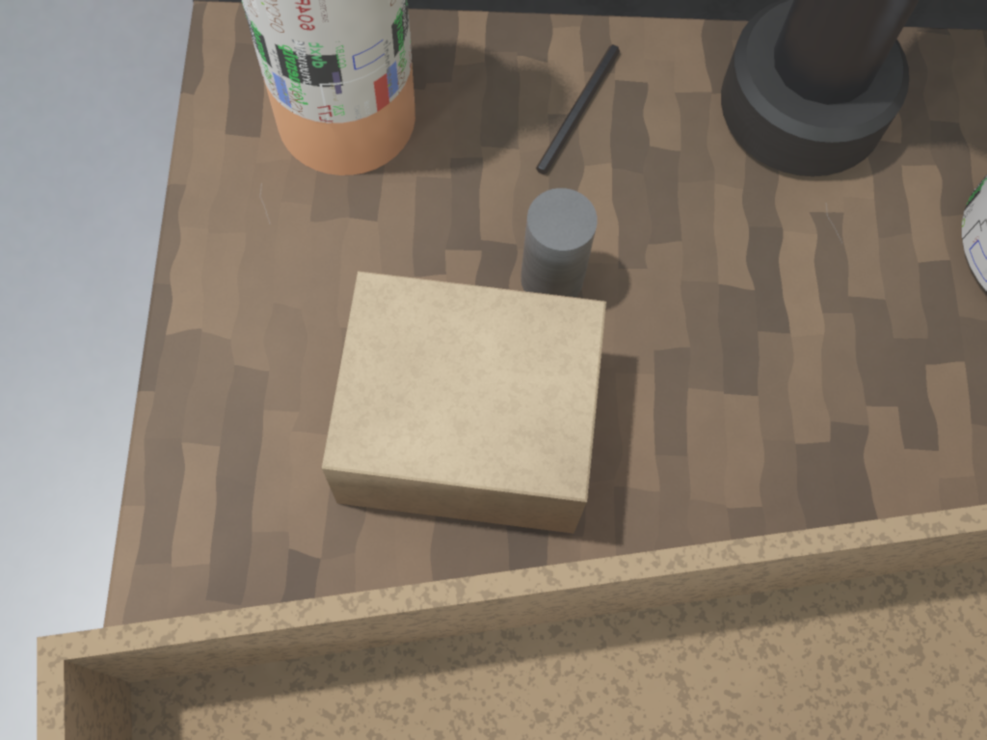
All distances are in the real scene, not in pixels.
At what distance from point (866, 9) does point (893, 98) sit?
66 mm

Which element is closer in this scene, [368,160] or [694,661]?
[694,661]

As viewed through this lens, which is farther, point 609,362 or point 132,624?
point 609,362

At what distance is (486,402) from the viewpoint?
392 millimetres

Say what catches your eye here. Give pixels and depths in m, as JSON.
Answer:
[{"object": "cylinder", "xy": [558, 243], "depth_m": 0.414}, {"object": "box", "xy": [466, 402], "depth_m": 0.392}]

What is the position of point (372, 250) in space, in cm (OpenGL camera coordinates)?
(-5.0, 5.0, -46.8)

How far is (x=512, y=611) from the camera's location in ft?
1.225

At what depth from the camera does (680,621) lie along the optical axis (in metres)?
0.414

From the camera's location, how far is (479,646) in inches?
16.12

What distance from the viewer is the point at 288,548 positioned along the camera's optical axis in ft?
1.389

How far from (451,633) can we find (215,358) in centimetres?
14.5

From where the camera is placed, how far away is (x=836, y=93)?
45.0 cm

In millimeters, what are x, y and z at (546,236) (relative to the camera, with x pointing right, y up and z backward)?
(19, 49, -415)

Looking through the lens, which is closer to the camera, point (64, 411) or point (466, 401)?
point (466, 401)

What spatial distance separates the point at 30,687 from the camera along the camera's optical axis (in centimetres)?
122.6

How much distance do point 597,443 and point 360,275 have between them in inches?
4.47

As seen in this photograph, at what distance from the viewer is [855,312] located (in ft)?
1.520

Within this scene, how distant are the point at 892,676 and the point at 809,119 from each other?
0.217m
